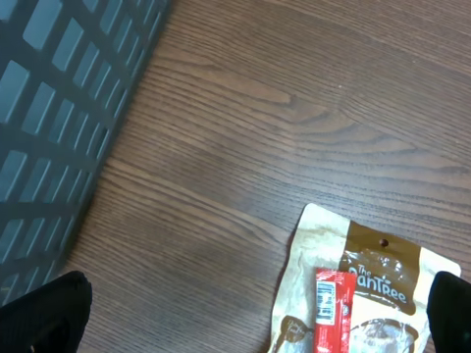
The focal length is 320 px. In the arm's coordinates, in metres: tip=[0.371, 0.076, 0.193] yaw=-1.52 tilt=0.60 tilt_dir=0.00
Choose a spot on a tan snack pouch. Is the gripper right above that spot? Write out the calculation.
Tan snack pouch: pixel (395, 266)
Going straight down, the gripper lands at: (243, 246)
Error right in the image ≈ 0.133 m
Error up in the image ≈ -0.016 m
Image right, in the arm's axes = (cos(yaw), sin(yaw)) = (cos(-1.52), sin(-1.52)) = (0.051, -0.999)
Image up, in the arm's axes = (-sin(yaw), cos(yaw)) = (0.999, 0.051)
Move = error right × image right + error up × image up = 0.133 × (0.051, -0.999) + (-0.016) × (0.999, 0.051) = (-0.009, -0.134) m
Target = tip + move = (0.371, 0.076) + (-0.009, -0.134) = (0.362, -0.058) m
Distance to move = √((-0.009)² + (-0.134)²) = 0.134 m
Lined up (within 0.02 m)? 0.134 ≥ 0.02, so no
